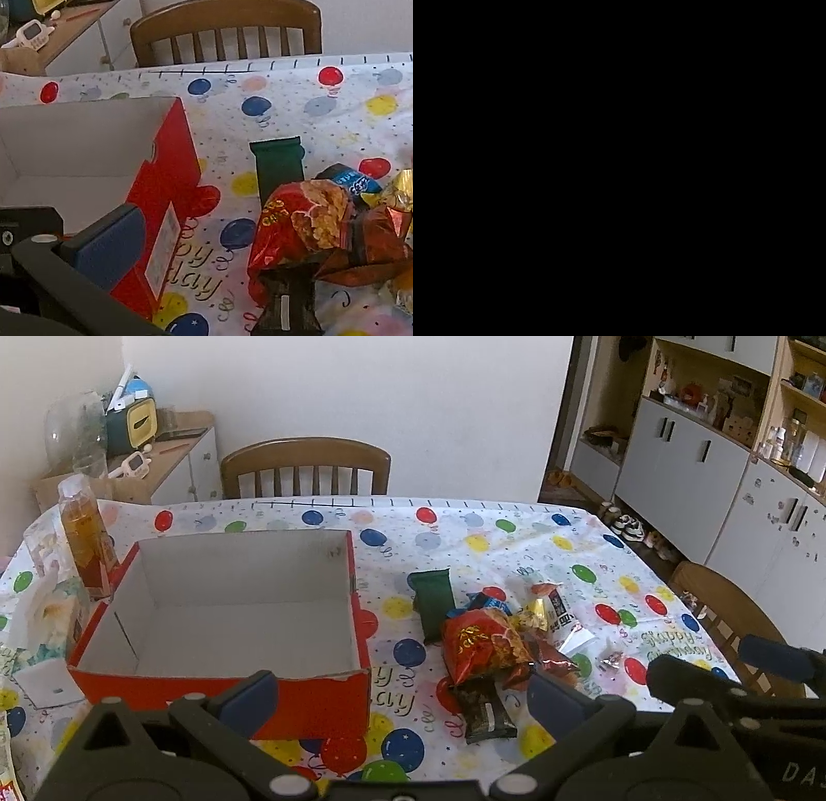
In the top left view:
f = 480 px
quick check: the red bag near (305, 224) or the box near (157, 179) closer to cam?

red bag

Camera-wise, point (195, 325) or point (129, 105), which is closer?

point (195, 325)

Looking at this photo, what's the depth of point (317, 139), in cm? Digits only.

57.4

